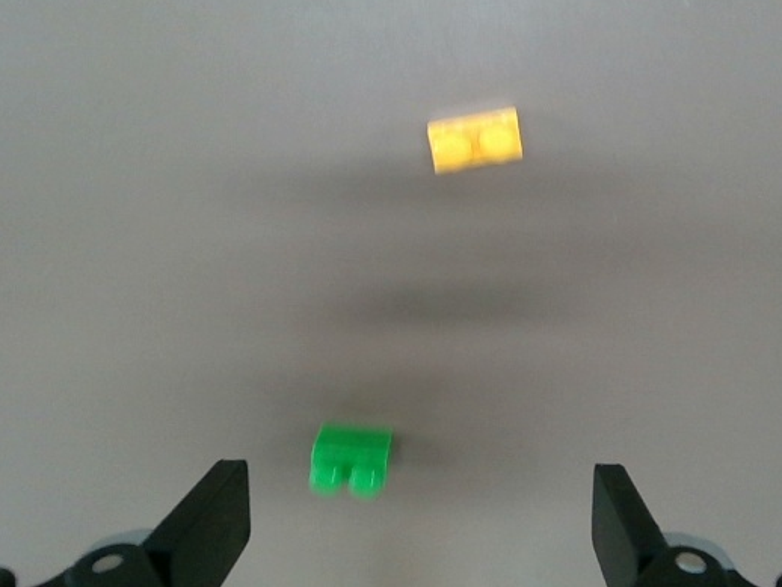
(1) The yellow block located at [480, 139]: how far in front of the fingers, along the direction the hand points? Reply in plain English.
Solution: Counting only the direction the gripper points, the yellow block located at [480, 139] is ahead of the jaw tips by 270 millimeters.
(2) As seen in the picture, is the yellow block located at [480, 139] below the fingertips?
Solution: No.
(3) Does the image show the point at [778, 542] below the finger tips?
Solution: Yes.
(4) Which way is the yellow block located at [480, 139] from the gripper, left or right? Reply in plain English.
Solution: Relative to the gripper, the yellow block located at [480, 139] is on the right.
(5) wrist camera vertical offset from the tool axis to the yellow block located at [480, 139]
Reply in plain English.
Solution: From the hand camera's perspective, the yellow block located at [480, 139] is offset from the gripper centerline by 123 millimeters up.
